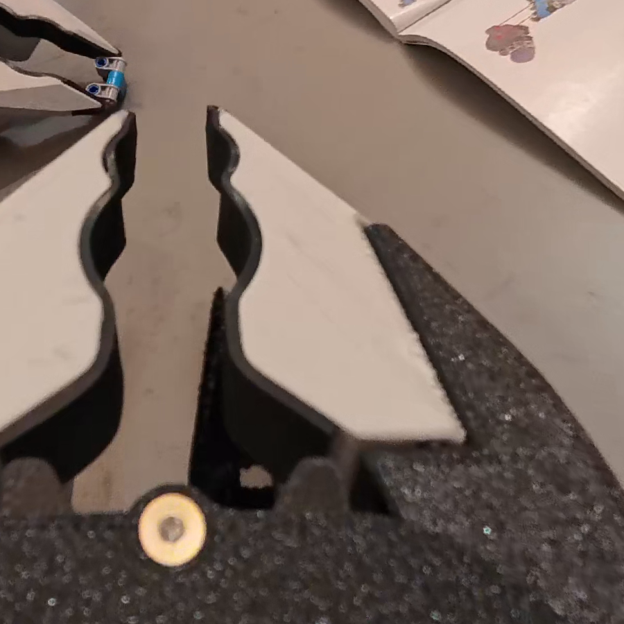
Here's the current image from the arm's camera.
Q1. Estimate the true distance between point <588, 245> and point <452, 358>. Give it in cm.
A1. I get 12.3 cm.

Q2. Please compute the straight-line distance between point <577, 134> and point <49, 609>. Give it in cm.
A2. The distance is about 19.0 cm.

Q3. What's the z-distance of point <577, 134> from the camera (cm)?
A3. About 18.8 cm from the camera.

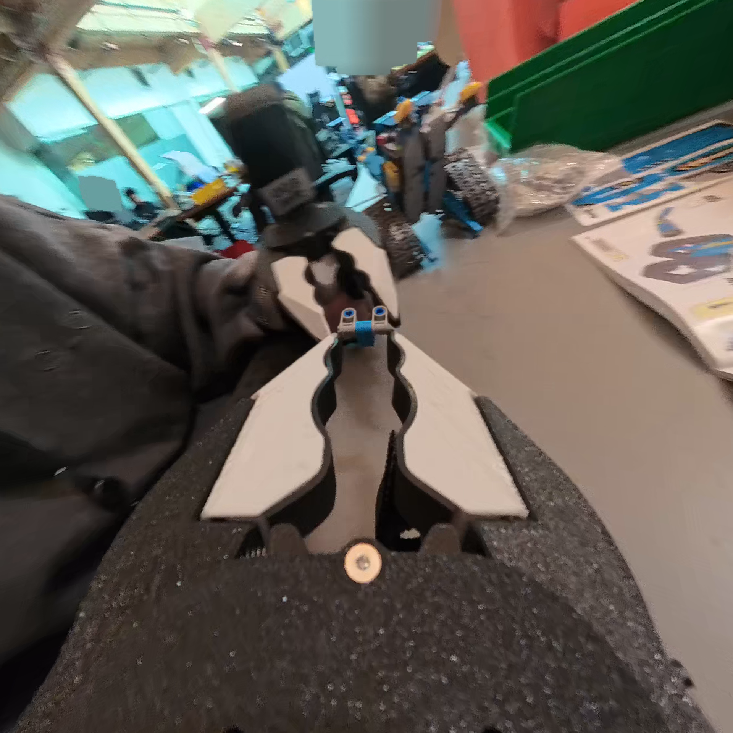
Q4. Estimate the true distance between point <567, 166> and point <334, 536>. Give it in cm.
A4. I get 41.4 cm.

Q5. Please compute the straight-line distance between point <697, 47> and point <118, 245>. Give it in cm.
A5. The distance is about 67.1 cm.

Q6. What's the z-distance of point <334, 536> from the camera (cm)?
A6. About 20.3 cm from the camera.

